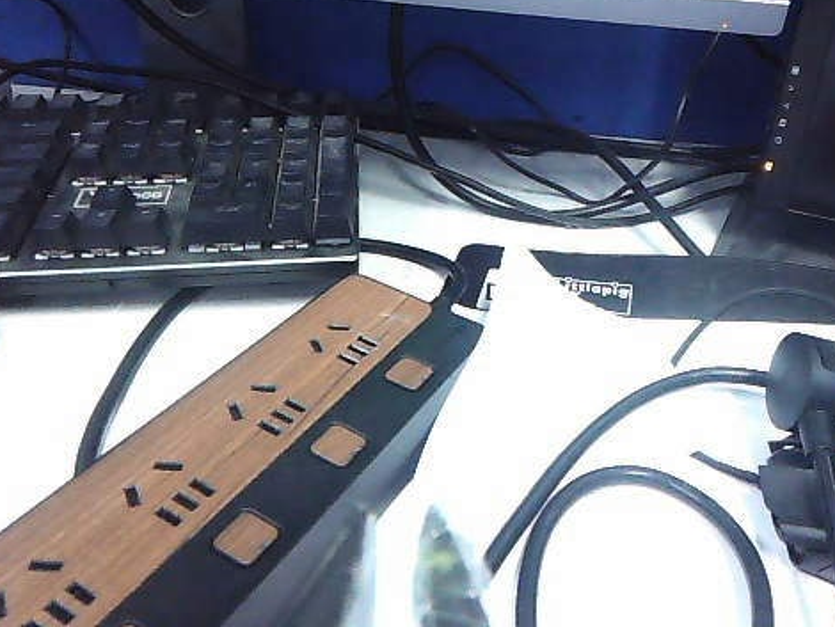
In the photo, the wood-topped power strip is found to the left of the gripper.
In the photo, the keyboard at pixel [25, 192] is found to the left of the gripper.
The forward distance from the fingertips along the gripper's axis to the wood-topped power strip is 8.7 centimetres.
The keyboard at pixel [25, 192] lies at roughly 37.1 centimetres from the camera.
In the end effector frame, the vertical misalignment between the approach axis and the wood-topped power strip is 11.9 centimetres down.
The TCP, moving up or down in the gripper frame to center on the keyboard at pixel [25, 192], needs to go 11.0 centimetres down.
